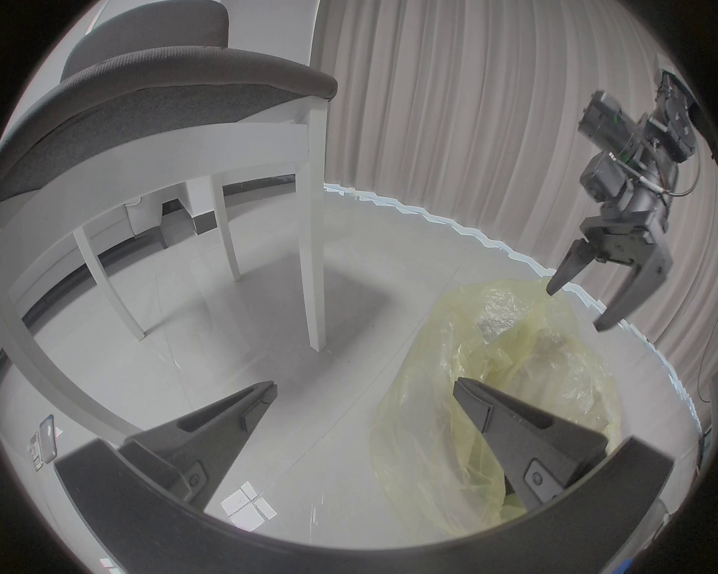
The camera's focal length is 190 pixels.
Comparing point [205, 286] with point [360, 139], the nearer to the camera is point [205, 286].
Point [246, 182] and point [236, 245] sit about 116.3 centimetres from each other.
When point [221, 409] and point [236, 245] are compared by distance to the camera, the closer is point [221, 409].
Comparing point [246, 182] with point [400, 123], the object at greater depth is point [246, 182].
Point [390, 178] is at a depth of 133.0 centimetres.
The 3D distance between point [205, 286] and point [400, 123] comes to 150.5 centimetres.
